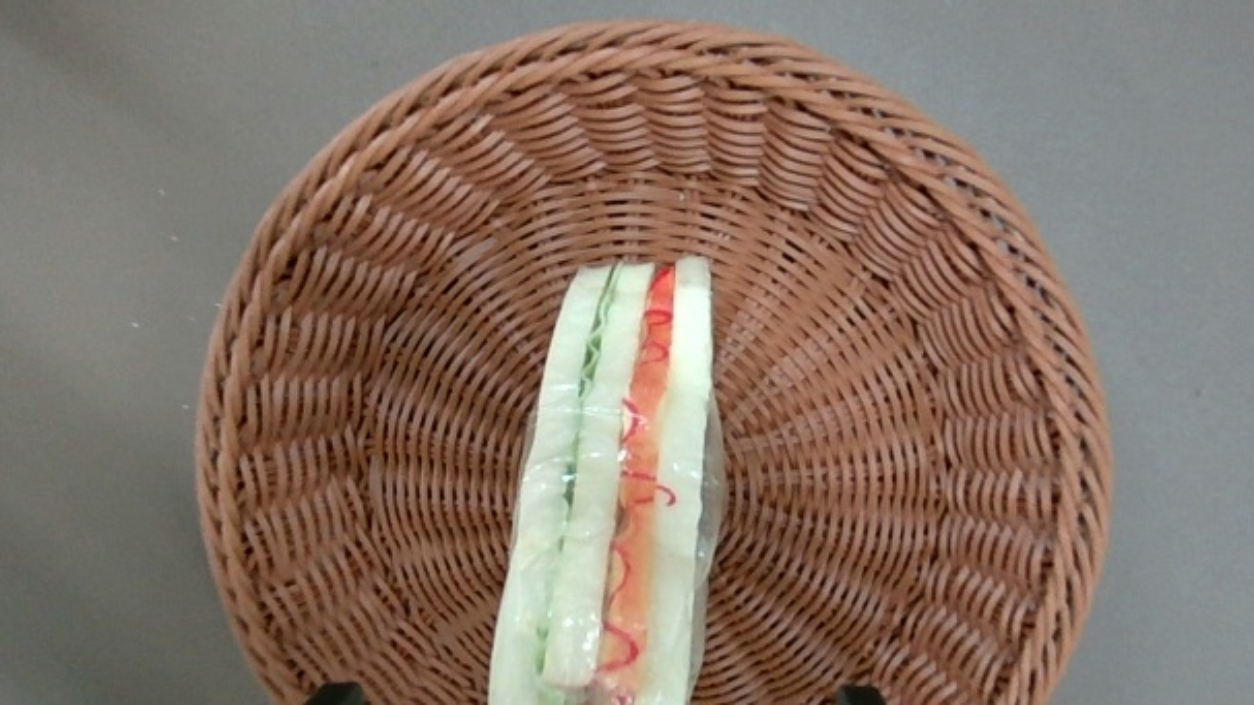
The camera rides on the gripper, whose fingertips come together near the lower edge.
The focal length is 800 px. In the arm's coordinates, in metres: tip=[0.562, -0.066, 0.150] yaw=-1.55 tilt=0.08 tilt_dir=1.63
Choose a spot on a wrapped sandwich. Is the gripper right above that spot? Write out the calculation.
Wrapped sandwich: pixel (616, 503)
Going straight down, the gripper lands at: (626, 633)
Error right in the image: about -0.004 m
Error up in the image: about 0.027 m
Image right, in the arm's axes = (cos(yaw), sin(yaw)) = (cos(-1.55), sin(-1.55)) = (0.021, -1.000)
Image up, in the arm's axes = (-sin(yaw), cos(yaw)) = (1.000, 0.021)
Move = error right * image right + error up * image up = -0.004 * (0.021, -1.000) + 0.027 * (1.000, 0.021) = (0.027, 0.005) m
New position = tip + move = (0.562, -0.066) + (0.027, 0.005) = (0.589, -0.061) m
Length of the move = sqrt(0.027^2 + 0.005^2) = 0.027 m
Lined up (within 0.02 m)? 0.027 >= 0.02, so no
